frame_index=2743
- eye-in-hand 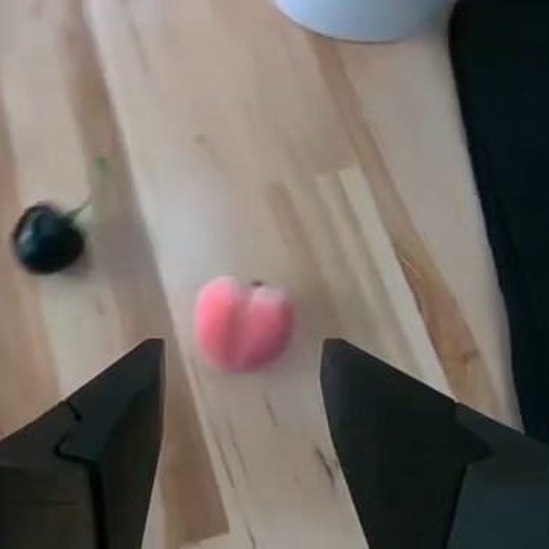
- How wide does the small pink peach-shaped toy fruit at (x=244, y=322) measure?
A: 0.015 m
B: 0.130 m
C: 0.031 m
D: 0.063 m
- C
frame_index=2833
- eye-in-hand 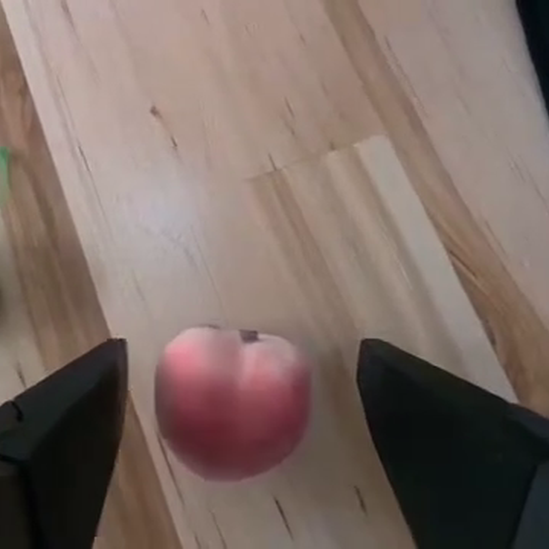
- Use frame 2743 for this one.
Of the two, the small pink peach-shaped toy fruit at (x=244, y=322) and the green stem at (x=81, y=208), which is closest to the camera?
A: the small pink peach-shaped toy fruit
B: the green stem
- A
